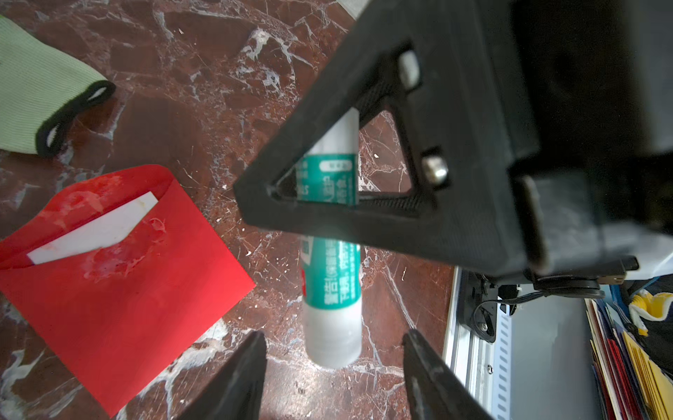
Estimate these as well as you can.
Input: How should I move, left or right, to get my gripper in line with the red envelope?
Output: Left
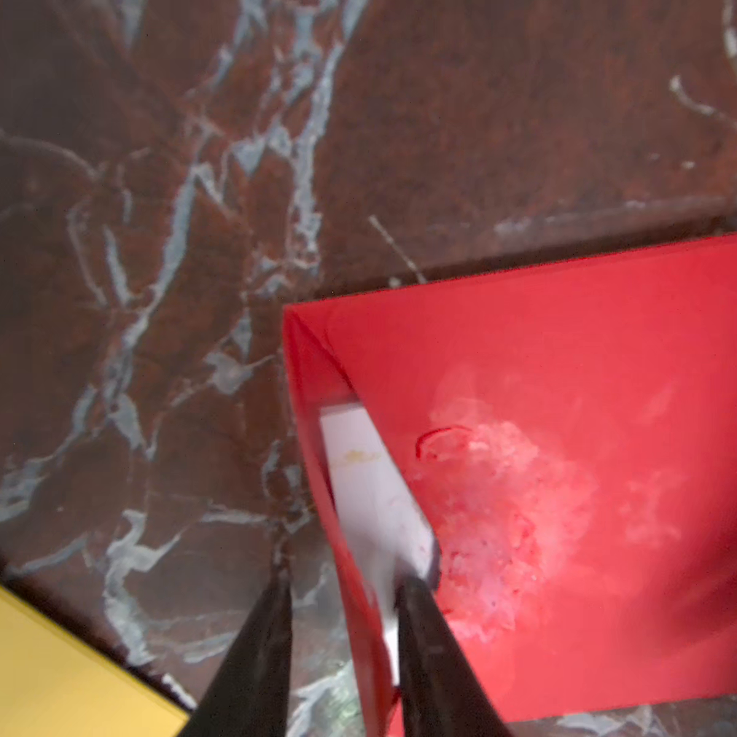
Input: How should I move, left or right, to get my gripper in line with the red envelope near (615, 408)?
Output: Right
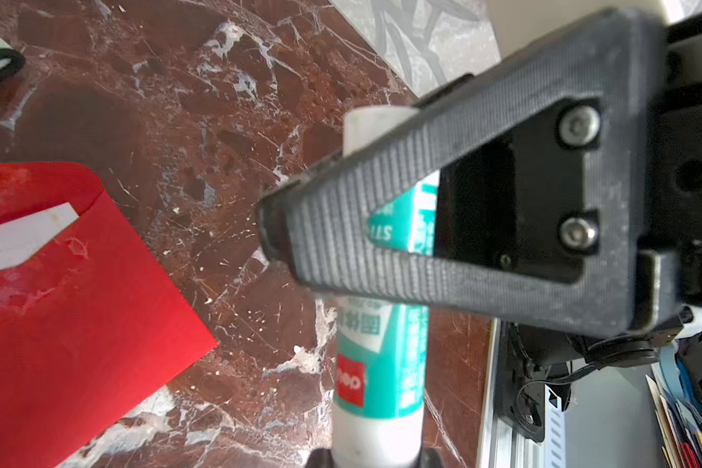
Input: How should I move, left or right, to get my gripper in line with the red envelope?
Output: Left
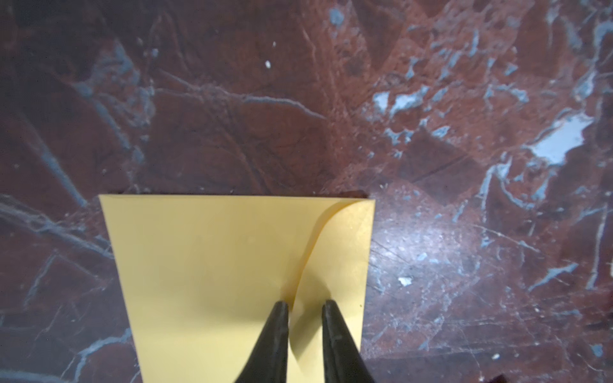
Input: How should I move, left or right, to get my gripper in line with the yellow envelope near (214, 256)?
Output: Left
